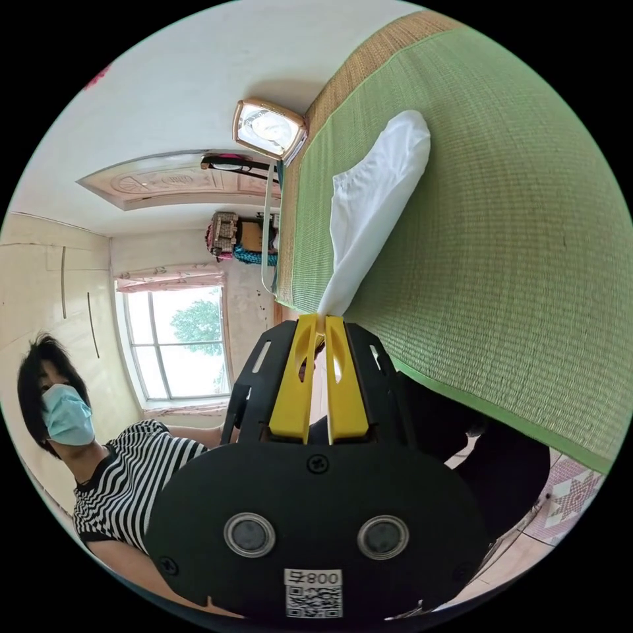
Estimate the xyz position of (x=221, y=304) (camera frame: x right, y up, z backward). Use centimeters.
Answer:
(-175.1, 32.2, -304.6)

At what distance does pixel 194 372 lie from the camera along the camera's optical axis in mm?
3347

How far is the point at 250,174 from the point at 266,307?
246.2 cm

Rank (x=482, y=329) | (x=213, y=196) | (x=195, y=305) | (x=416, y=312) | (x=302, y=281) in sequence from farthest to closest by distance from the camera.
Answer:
(x=195, y=305), (x=213, y=196), (x=302, y=281), (x=416, y=312), (x=482, y=329)

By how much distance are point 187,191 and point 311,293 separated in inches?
83.06

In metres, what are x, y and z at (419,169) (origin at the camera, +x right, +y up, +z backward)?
(0.160, 0.241, -0.203)

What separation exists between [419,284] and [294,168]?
37.77 inches

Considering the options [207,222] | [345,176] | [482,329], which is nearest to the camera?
[482,329]

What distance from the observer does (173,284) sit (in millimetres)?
2542

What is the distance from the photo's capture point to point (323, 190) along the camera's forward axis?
51.7 centimetres

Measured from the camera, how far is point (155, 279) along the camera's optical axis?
2.370 meters

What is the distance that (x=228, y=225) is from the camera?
2022 mm

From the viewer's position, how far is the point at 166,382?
313.4cm

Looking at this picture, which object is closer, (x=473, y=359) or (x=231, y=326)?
(x=473, y=359)

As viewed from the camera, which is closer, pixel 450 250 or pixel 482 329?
pixel 482 329

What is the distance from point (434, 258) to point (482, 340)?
137 millimetres

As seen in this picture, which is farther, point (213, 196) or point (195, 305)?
point (195, 305)

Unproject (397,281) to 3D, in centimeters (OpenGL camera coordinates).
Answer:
(14.1, 7.1, -30.4)

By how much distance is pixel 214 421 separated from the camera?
328.1cm

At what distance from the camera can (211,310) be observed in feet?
10.275

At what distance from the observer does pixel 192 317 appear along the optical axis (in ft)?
10.013

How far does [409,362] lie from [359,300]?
17.5cm

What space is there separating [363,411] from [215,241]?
2.598 metres
